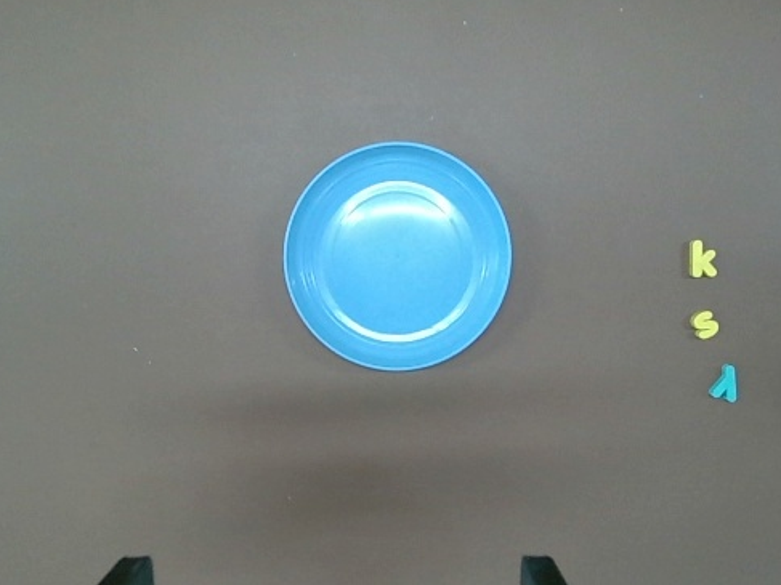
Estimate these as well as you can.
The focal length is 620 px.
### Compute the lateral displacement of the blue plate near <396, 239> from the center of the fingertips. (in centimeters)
Maybe 2.6 centimeters to the right.

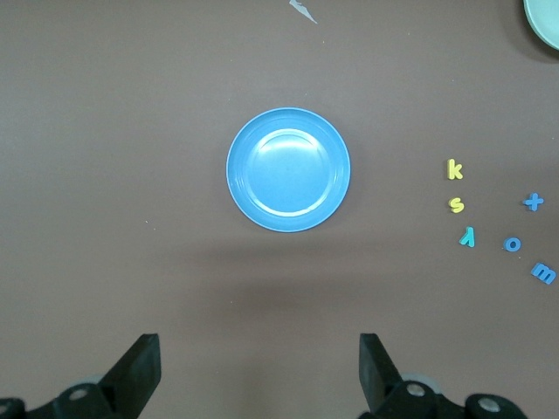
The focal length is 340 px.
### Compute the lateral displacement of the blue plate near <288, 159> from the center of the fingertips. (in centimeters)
Maybe 2.0 centimeters to the right.

